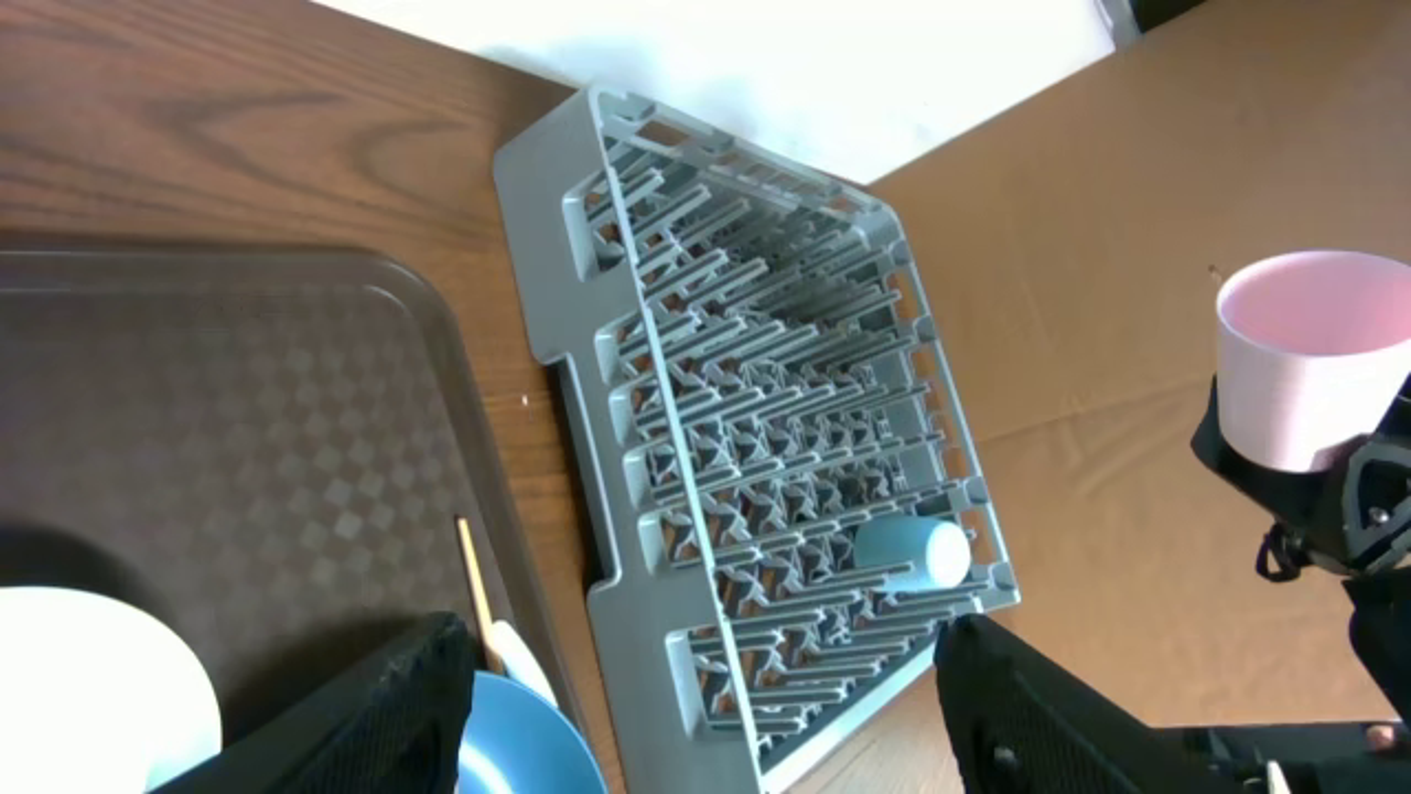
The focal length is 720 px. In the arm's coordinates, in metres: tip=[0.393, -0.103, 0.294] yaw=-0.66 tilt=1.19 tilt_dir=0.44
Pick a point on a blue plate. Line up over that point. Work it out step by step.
Blue plate: pixel (525, 757)
Going straight down, the gripper lands at: (122, 742)
Error right in the picture ≈ 0.170 m
Error up in the picture ≈ 0.003 m
Picture right, in the arm's axes = (cos(yaw), sin(yaw)) = (cos(-0.66), sin(-0.66)) = (0.790, -0.613)
Picture up, in the arm's axes = (-sin(yaw), cos(yaw)) = (0.613, 0.790)
Move = error right × picture right + error up × picture up = 0.170 × (0.790, -0.613) + 0.003 × (0.613, 0.790) = (0.136, -0.102) m
Target = tip + move = (0.393, -0.103) + (0.136, -0.102) = (0.529, -0.205) m
Distance to move = √(0.136² + (-0.102)²) = 0.170 m
Lined up before the move (within 0.02 m)? 0.170 ≥ 0.02, so no
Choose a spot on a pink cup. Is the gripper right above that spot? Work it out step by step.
Pink cup: pixel (1315, 305)
Going straight down, the gripper lands at: (122, 742)
Error right in the picture ≈ 0.275 m
Error up in the picture ≈ 0.166 m
Picture right, in the arm's axes = (cos(yaw), sin(yaw)) = (cos(-0.66), sin(-0.66)) = (0.790, -0.613)
Picture up, in the arm's axes = (-sin(yaw), cos(yaw)) = (0.613, 0.790)
Move = error right × picture right + error up × picture up = 0.275 × (0.790, -0.613) + 0.166 × (0.613, 0.790) = (0.319, -0.037) m
Target = tip + move = (0.393, -0.103) + (0.319, -0.037) = (0.712, -0.140) m
Distance to move = √(0.319² + (-0.037)²) = 0.321 m
Lined up (within 0.02 m)? 0.321 ≥ 0.02, so no
